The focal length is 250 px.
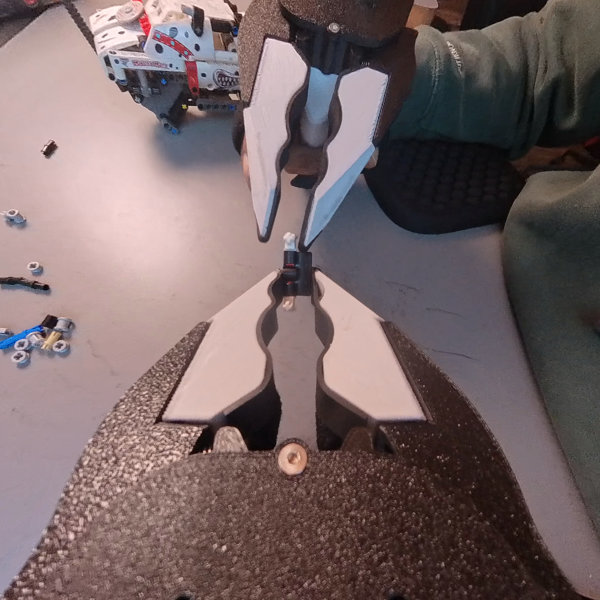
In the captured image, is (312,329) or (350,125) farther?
(312,329)

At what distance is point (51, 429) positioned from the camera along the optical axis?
0.150 m

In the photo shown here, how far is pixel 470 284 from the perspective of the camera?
238mm

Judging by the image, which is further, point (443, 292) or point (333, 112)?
point (443, 292)

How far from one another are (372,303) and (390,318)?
0.76 inches

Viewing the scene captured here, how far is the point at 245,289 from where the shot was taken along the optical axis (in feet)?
0.672

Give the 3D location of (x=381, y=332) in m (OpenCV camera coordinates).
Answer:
(0.030, 0.012, 0.091)

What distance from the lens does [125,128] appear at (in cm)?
25.8

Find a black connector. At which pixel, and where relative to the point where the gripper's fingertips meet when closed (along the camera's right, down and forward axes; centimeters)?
(297, 272), offset (-0.1, 0.0, -1.7)

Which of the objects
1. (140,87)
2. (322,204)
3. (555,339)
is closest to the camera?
(322,204)

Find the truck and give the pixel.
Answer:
(168, 61)

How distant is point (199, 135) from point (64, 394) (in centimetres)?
26.3

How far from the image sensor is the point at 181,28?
196mm

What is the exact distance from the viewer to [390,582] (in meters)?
0.038

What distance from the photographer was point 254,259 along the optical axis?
21.8cm

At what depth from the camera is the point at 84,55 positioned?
0.972 feet

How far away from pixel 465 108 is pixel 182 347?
0.352m

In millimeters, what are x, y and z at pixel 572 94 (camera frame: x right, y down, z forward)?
(268, -203, 248)
